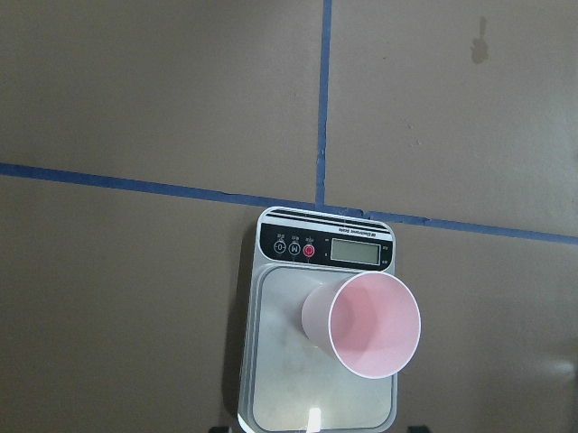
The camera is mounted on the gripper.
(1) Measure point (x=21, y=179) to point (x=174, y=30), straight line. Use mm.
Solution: 198mm
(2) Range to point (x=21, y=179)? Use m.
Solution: The camera is 0.35m from point (x=21, y=179).
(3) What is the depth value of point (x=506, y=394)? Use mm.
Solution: Looks like 481mm.
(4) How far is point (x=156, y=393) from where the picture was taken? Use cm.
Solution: Point (x=156, y=393) sits about 36cm away.
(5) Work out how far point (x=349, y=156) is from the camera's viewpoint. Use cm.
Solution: That's 46cm.
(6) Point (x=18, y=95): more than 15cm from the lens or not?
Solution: Yes.
